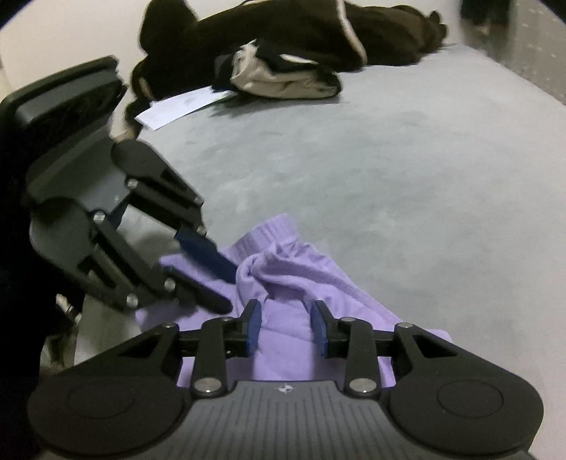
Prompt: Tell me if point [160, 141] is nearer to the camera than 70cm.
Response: Yes

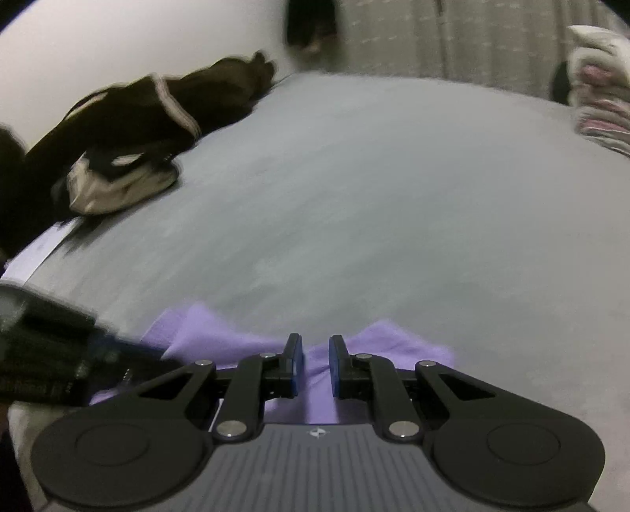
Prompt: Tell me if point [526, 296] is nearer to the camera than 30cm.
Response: Yes

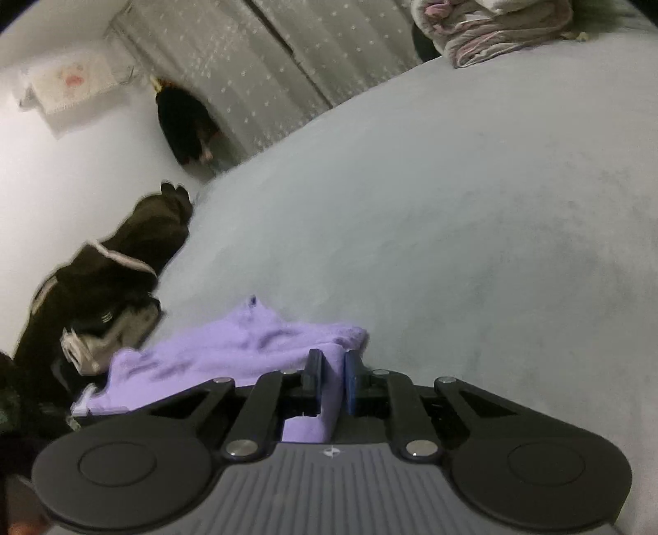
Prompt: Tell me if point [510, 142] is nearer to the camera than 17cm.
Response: No

